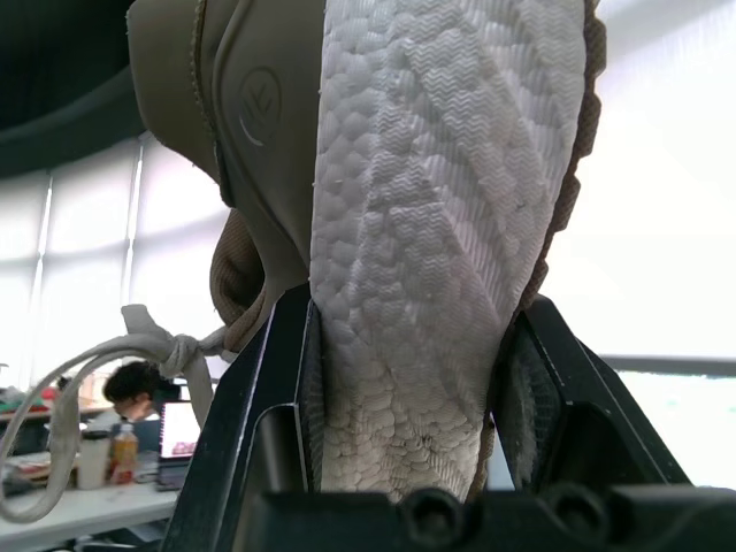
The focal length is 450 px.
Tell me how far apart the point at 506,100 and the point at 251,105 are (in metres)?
0.053

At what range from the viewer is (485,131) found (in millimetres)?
62

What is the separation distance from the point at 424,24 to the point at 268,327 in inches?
1.98

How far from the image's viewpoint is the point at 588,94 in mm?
67

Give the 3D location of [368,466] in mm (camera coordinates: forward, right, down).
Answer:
(90, 0, 39)

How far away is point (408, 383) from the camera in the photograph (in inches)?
3.08

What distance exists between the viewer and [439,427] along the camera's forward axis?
0.085m

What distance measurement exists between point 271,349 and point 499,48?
0.177 feet

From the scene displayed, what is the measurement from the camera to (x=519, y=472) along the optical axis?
70 mm

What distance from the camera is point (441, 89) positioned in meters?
0.061

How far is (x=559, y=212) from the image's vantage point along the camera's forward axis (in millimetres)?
71

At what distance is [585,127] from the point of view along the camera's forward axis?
6.8 cm

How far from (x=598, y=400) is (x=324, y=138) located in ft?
0.185

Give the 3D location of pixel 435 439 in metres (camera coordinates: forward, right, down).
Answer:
(0.087, 0.013, 0.032)

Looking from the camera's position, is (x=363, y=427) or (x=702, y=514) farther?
(x=363, y=427)

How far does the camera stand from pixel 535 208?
6.5 cm

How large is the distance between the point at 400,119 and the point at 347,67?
0.013 metres

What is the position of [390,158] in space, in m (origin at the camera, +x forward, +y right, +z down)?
(0.063, 0.003, -0.016)
